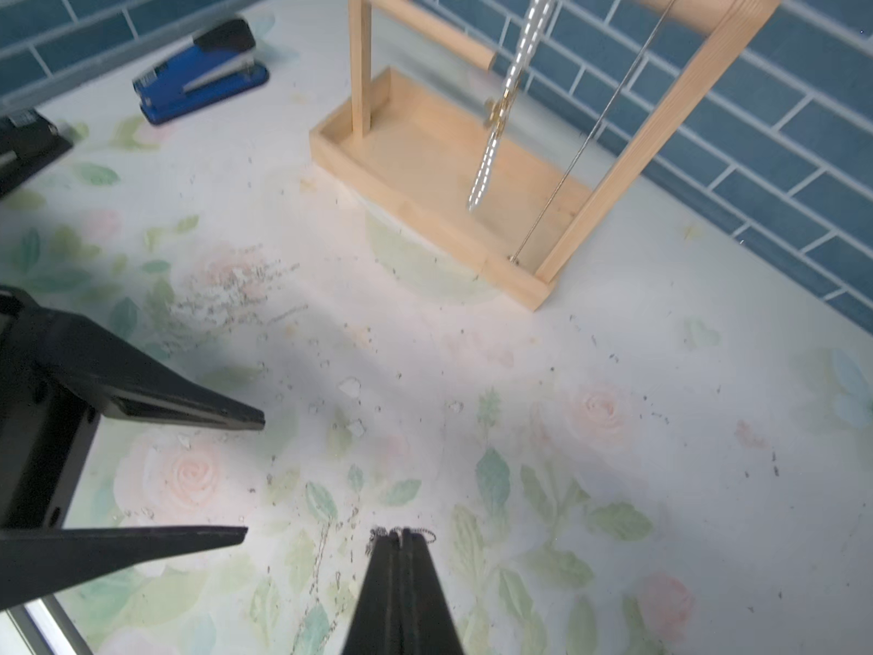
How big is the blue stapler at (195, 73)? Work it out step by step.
Physical size ≈ 14.0 cm
Edge pixels: (140, 97), (253, 49)
Size in the image = √((253 − 140)² + (97 − 49)²) = 123 px
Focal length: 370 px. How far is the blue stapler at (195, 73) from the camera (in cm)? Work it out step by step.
Distance = focal length × physical size / size in the image = 370 × 14.0 / 123 = 42.1 cm
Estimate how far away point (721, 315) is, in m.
0.417
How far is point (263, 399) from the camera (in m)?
0.327
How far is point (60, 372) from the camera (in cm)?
12.2
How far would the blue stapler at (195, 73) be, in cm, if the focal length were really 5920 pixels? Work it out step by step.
Distance = focal length × physical size / size in the image = 5920 × 14.0 / 123 = 673.8 cm
